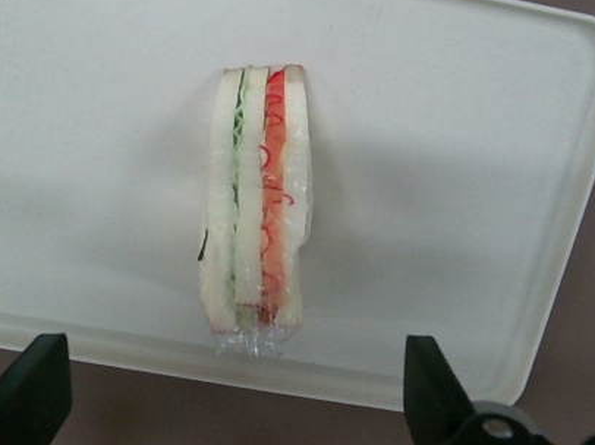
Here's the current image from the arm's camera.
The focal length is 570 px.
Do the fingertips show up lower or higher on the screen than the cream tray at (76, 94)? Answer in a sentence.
In the camera image, the fingertips appear lower than the cream tray at (76, 94).
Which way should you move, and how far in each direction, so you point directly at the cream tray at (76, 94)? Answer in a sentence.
To point right at the cream tray, I need to shift 0.107 meters left and 0.063 meters up.
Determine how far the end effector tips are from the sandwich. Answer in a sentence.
The Euclidean distance from the gripper fingertips to the sandwich is 0.114 meters.
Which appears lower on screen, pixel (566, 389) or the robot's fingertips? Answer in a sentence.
Pixel (566, 389) is lower in the photo.
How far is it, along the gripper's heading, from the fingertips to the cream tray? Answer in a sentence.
The fingertips would draw even with the cream tray after a forward move of 0.178 meters.
